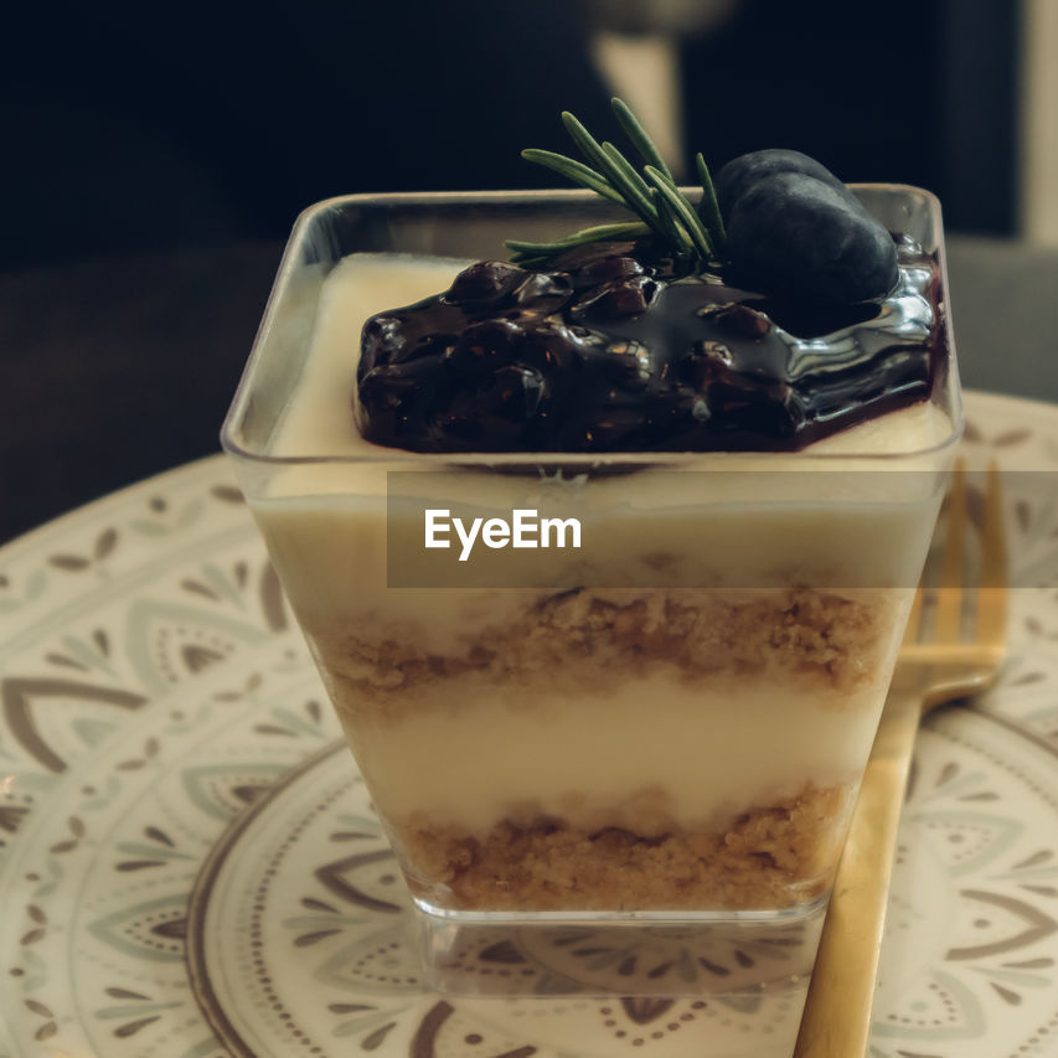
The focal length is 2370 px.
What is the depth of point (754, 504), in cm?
19.0
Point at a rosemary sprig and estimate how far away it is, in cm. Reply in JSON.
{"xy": [629, 194], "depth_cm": 21.8}
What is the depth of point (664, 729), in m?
0.207
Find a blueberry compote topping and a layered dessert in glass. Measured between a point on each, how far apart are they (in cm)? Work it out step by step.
Blueberry compote topping: pixel (641, 361), depth ~ 19.2 cm
Layered dessert in glass: pixel (649, 561), depth ~ 19.5 cm
Offset in the image plane ~ 1.6 cm
Depth offset = 19.5 - 19.2 = 0.3 cm
Straight-line distance = sqrt(offset in the image plane**2 + depth offset**2) = sqrt(1.6**2 + 0.3**2) = 1.6 cm
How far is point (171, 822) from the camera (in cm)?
24.5
